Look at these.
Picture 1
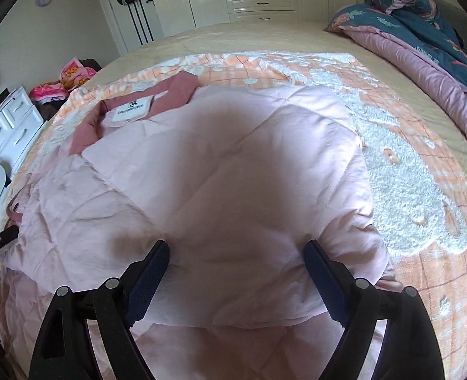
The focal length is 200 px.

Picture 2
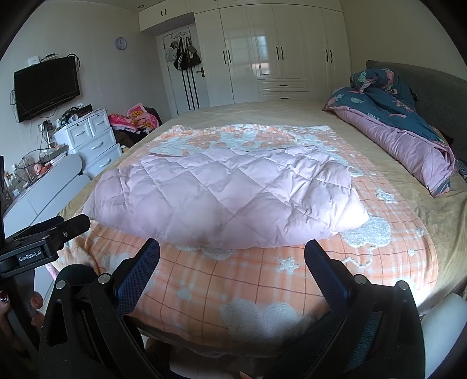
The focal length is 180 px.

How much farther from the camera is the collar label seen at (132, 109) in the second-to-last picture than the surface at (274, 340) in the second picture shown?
74 millimeters.
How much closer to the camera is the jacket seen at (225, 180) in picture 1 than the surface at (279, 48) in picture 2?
1857 millimeters.
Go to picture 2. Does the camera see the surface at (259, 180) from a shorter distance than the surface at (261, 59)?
Yes.
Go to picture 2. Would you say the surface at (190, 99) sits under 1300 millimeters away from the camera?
No.
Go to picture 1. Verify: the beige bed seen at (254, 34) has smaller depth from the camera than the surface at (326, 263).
No.
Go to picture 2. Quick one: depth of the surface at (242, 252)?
301 millimeters.
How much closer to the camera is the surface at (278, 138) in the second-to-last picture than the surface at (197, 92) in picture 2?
2889 millimeters.
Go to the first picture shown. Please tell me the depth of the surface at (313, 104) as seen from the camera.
147 millimeters.
